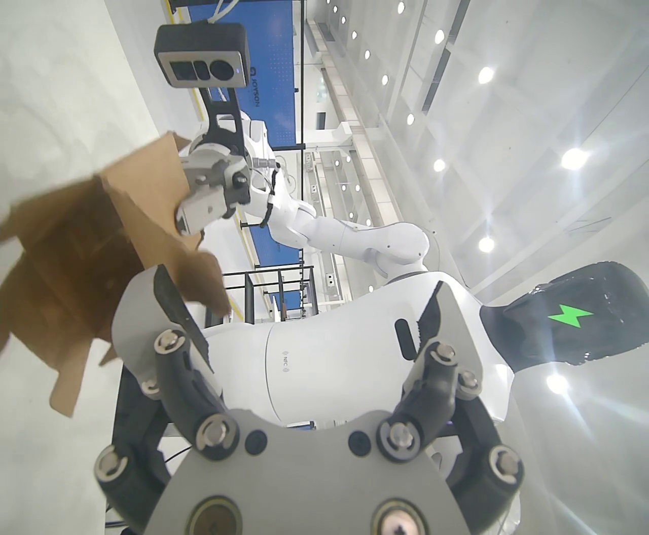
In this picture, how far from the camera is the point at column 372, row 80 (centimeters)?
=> I'd say 602.7 cm.
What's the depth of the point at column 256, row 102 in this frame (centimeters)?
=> The depth is 261.4 cm.
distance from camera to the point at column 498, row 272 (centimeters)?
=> Estimated at 394.3 cm.
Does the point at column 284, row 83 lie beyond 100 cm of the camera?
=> Yes.
